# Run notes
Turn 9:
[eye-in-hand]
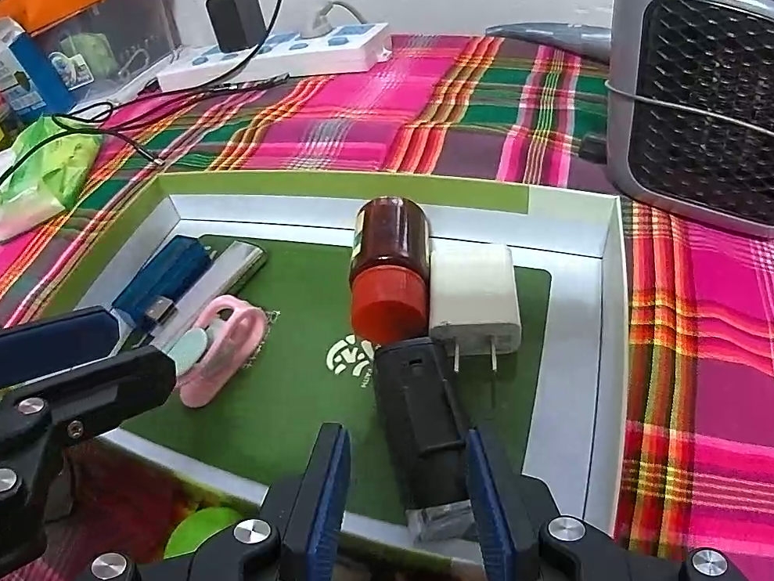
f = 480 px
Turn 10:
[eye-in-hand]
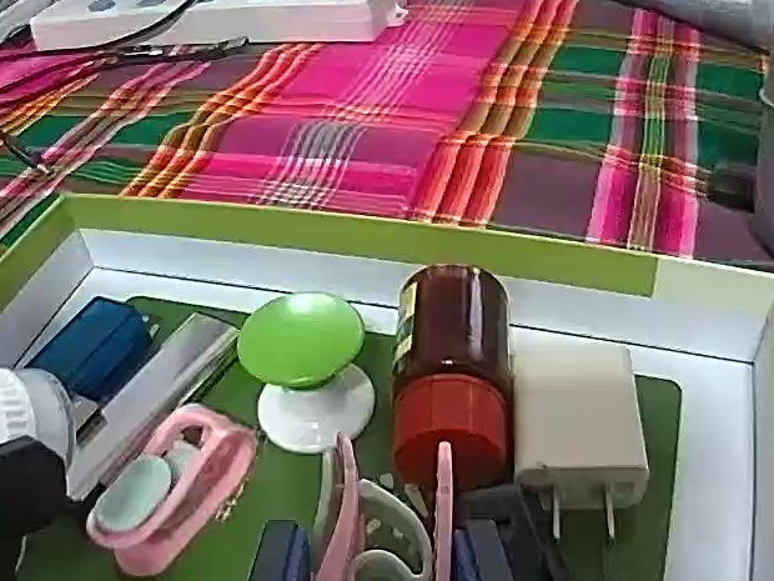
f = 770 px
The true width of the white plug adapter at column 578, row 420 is 3.2 cm.
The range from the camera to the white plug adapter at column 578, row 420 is 18.2 cm.
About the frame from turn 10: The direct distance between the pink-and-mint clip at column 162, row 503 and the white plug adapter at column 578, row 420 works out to 10.3 cm.
